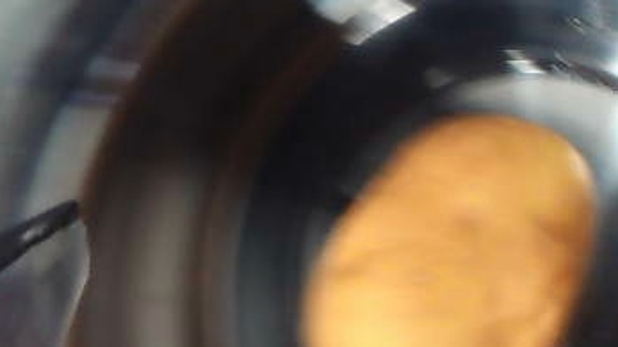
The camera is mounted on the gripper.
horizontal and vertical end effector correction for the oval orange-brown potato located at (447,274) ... right: 2 centimeters / down: 4 centimeters
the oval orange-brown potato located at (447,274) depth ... 18 centimeters
